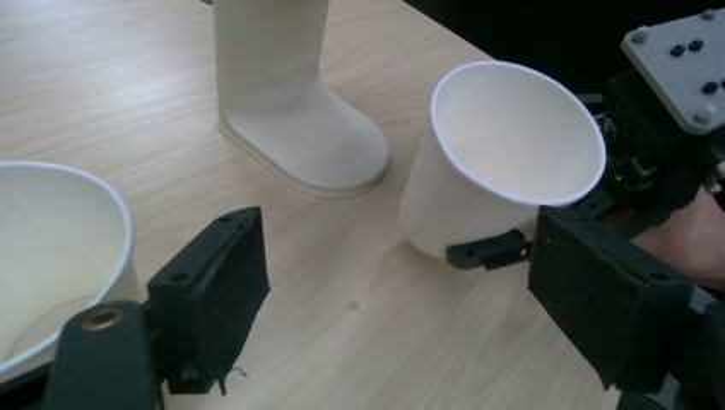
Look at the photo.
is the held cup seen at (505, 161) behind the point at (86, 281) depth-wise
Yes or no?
Yes.
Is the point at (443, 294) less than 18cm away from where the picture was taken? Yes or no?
No.
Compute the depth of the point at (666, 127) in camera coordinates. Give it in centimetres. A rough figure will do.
That's 16cm.
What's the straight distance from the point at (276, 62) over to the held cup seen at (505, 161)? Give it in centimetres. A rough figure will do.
Somewhere around 17cm.
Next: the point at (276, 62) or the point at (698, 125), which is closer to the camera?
The point at (698, 125) is in front.
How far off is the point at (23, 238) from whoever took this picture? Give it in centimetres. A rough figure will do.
Somewhere near 14cm.
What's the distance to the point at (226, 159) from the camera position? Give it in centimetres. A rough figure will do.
Looks like 27cm.
